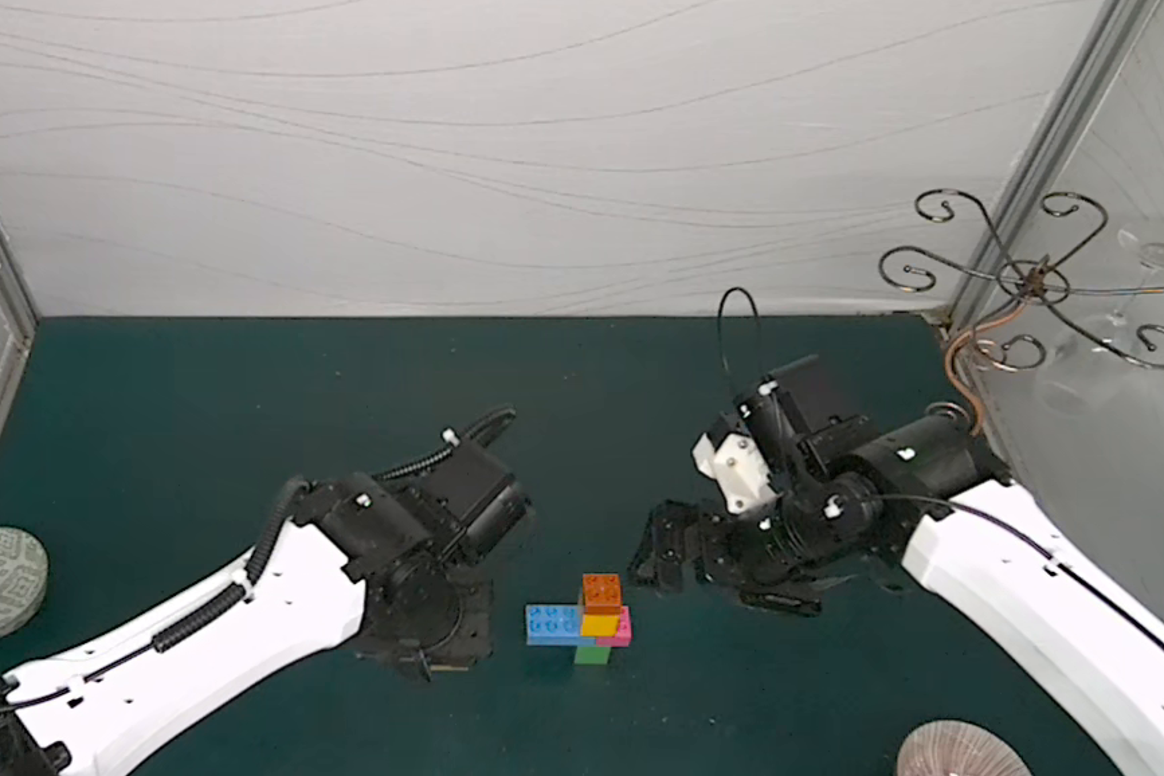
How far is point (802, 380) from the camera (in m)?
0.63
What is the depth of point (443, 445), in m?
0.65
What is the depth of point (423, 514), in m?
0.63
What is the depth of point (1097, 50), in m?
0.97
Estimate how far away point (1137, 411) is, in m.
0.93
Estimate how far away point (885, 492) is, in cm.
54.5
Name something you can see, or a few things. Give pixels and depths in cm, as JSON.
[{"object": "blue lego brick", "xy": [541, 624], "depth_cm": 90.7}, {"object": "copper curled hook stand", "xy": [1053, 274], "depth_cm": 83.0}]
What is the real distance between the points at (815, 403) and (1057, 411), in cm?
45.9
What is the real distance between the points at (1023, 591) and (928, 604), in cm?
6.1
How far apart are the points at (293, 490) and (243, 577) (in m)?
0.07
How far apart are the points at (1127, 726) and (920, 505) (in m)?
0.14
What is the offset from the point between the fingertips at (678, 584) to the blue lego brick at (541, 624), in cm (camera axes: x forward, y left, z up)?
11.1, 10.2, -5.7
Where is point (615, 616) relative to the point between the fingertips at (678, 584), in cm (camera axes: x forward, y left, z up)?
7.5, 3.9, -4.2
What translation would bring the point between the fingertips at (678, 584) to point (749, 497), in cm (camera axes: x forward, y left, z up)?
-7.0, -3.7, 7.7
